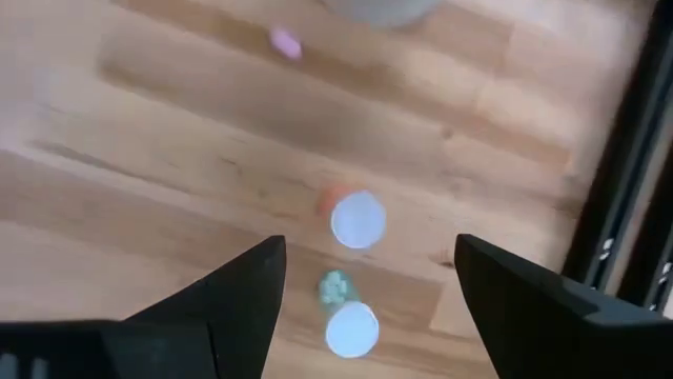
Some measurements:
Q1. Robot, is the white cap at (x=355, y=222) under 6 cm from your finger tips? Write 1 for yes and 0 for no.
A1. 0

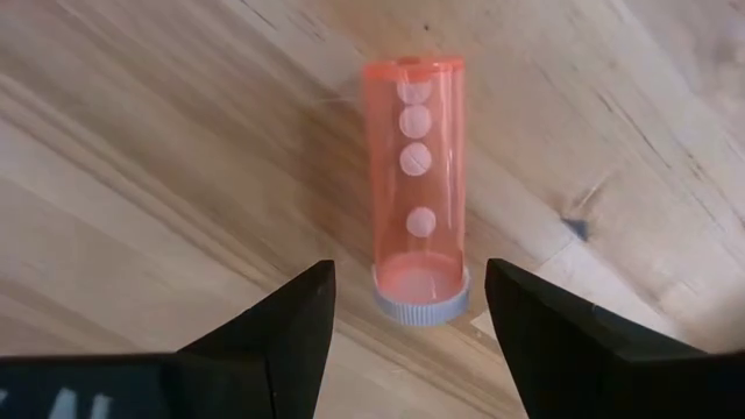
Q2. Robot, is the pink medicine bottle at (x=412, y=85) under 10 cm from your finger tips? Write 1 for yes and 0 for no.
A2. 1

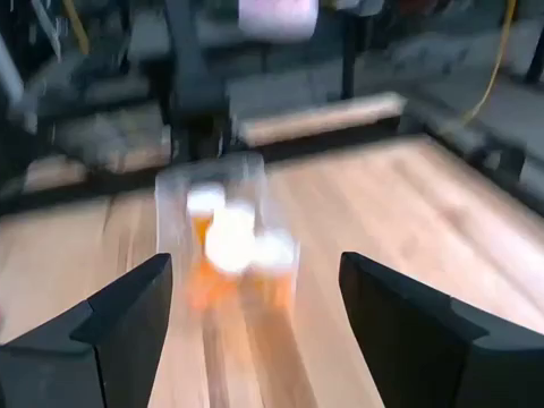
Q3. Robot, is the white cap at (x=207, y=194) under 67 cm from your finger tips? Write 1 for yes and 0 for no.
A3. 1

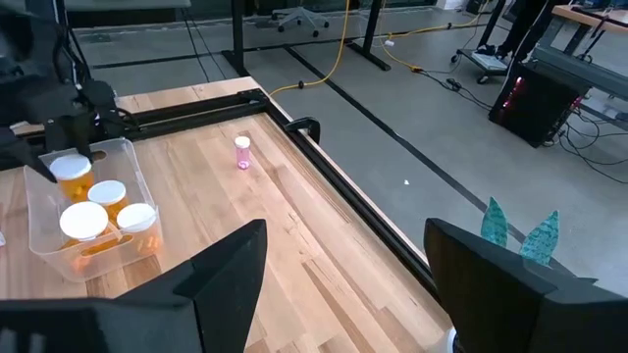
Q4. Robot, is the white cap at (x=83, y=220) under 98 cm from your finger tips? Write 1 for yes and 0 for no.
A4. 1

